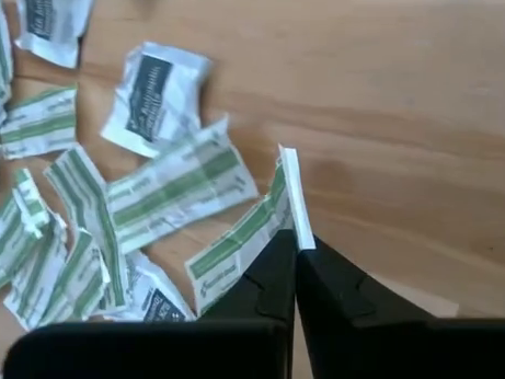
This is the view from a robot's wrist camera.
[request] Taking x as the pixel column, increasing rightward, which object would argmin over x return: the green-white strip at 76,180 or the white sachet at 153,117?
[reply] the green-white strip
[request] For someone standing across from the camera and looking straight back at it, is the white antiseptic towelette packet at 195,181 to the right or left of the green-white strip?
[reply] left
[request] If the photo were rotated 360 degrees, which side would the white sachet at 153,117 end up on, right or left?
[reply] left
